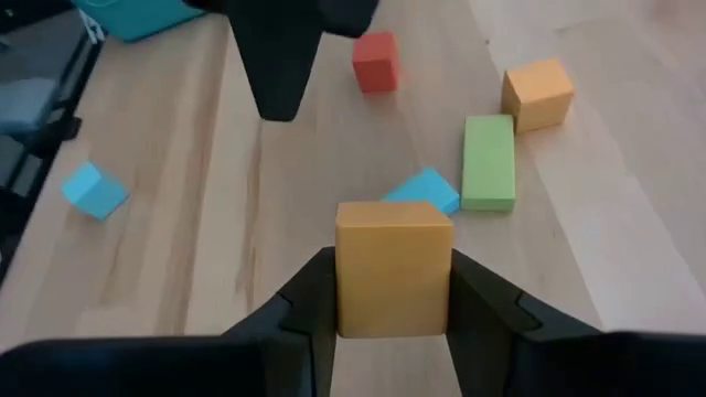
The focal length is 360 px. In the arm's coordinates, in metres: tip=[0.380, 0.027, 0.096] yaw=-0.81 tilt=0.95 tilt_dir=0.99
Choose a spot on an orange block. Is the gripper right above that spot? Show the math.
Orange block: pixel (394, 268)
Going straight down, the gripper lands at: (389, 261)
Offset right in the image ≈ 0.005 m
Offset up in the image ≈ -0.009 m
Image right, in the arm's axes = (cos(yaw), sin(yaw)) = (cos(-0.81), sin(-0.81)) = (0.689, -0.724)
Image up, in the arm's axes = (-sin(yaw), cos(yaw)) = (0.724, 0.689)
Move = offset right × image right + offset up × image up = 0.005 × (0.689, -0.724) + (-0.009) × (0.724, 0.689) = (-0.003, -0.010) m
Target = tip + move = (0.380, 0.027) + (-0.003, -0.010) = (0.377, 0.017) m
Length of the move = √((-0.003)² + (-0.010)²) = 0.010 m
Lined up (within 0.02 m)? 0.010 < 0.02, so yes
